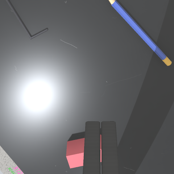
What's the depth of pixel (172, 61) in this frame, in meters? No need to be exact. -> roughly 0.29 metres
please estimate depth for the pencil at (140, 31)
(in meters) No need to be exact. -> roughly 0.27 metres
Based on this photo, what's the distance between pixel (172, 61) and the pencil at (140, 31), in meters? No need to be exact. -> roughly 0.07 metres
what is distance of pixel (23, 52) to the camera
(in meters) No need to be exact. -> roughly 0.28 metres
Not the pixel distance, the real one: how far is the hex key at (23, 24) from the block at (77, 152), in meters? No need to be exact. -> roughly 0.21 metres
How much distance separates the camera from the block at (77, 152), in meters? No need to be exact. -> roughly 0.32 metres
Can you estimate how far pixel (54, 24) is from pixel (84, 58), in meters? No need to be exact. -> roughly 0.06 metres
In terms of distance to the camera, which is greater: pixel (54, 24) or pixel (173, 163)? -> pixel (173, 163)
